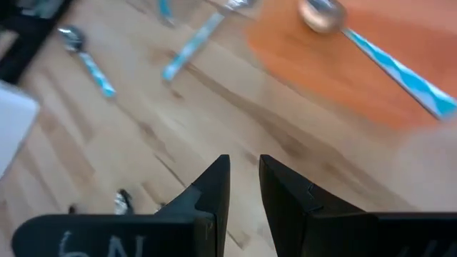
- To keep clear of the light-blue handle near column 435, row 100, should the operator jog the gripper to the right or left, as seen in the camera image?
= left
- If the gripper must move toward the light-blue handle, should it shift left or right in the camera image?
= right
